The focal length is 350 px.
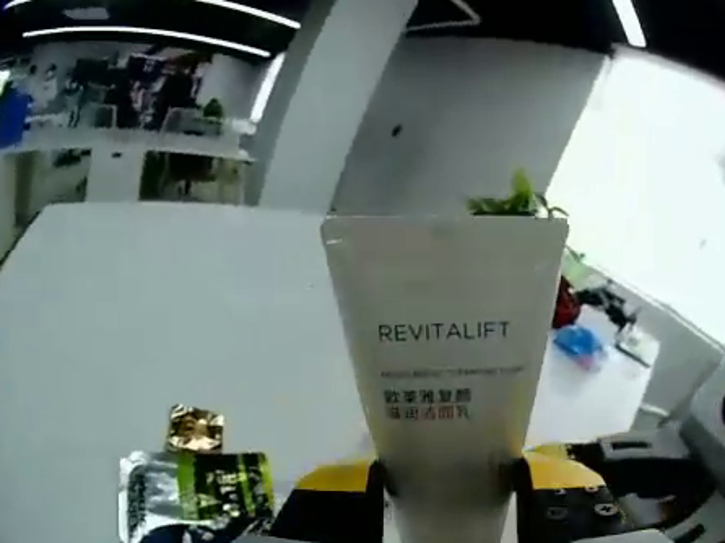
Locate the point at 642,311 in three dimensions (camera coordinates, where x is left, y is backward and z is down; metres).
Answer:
(-1.726, -1.616, 0.205)

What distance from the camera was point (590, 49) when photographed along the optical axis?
72.07 inches

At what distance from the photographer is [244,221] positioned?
3.156 ft

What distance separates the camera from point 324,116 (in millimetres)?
2629

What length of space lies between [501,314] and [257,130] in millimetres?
3145

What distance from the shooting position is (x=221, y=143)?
263.5 centimetres

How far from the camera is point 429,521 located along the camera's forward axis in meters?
0.095

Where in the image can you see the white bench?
(95, 321)

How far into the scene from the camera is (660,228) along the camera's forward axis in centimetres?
157.4

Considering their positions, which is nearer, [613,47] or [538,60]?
[613,47]

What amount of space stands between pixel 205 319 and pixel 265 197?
2.409m

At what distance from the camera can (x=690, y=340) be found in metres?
1.345

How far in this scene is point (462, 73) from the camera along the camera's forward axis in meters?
2.687

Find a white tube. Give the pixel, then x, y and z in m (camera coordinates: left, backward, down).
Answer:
(444, 368), at (-0.019, -0.078, 0.023)

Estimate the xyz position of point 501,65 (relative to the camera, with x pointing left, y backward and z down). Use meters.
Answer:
(-1.061, -2.406, -1.812)

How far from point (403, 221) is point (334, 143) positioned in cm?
296.9

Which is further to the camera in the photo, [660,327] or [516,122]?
[516,122]

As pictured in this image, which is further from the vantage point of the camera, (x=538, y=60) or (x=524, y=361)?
(x=538, y=60)

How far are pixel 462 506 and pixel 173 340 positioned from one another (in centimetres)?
44.9
